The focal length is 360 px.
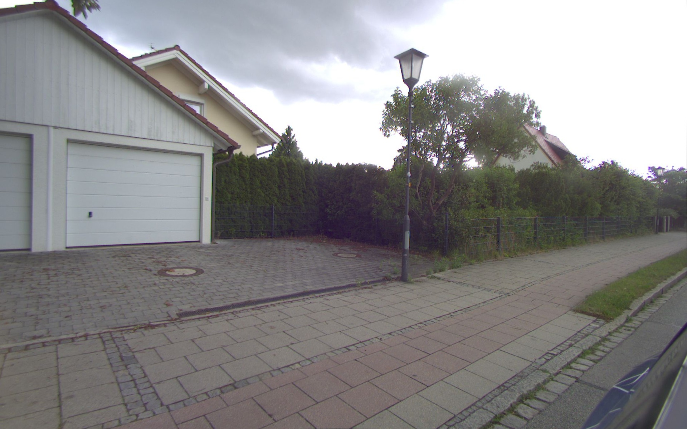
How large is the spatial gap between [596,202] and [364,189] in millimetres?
11391

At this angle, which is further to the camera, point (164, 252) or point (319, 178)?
point (319, 178)

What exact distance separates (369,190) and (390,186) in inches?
86.1

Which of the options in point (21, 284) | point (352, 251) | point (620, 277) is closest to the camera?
point (21, 284)

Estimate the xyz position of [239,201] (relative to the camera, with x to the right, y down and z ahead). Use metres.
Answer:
(-3.21, -0.29, 11.40)

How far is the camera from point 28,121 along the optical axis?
278 inches

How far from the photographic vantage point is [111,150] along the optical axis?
26.7 ft

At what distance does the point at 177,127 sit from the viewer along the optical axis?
8846 mm

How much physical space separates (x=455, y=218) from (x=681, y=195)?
29.8 m

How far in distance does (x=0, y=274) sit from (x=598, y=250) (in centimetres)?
1530

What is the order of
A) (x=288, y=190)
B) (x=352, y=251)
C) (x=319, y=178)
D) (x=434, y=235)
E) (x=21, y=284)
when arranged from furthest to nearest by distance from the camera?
1. (x=319, y=178)
2. (x=288, y=190)
3. (x=434, y=235)
4. (x=352, y=251)
5. (x=21, y=284)

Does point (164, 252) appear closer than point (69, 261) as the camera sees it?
No

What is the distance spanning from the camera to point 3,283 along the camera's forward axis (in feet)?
16.3

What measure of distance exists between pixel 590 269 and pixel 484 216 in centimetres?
275

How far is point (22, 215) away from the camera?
719cm

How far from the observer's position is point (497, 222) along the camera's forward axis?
1020 centimetres

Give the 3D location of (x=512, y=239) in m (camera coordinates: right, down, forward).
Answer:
(5.15, 0.84, 10.51)

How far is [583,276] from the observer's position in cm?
720

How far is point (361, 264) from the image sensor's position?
7.86 meters

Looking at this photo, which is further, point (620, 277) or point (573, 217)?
point (573, 217)

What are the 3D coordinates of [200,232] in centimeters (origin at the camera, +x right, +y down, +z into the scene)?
(-366, 56, 940)

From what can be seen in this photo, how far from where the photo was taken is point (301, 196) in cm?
1302

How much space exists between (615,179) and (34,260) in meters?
23.3
